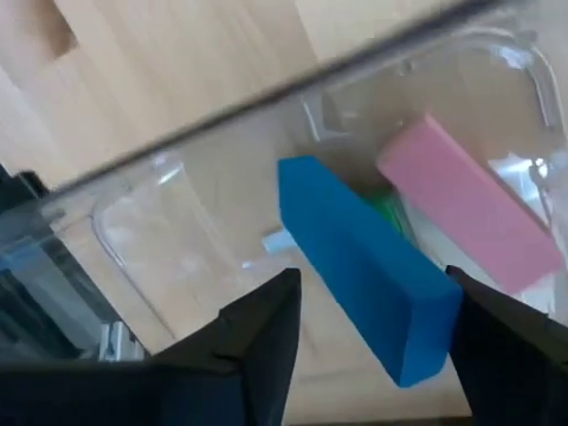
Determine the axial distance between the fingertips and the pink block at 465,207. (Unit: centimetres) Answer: 3.4 cm
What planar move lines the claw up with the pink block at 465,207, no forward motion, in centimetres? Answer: Right by 3.5 cm and up by 1.0 cm
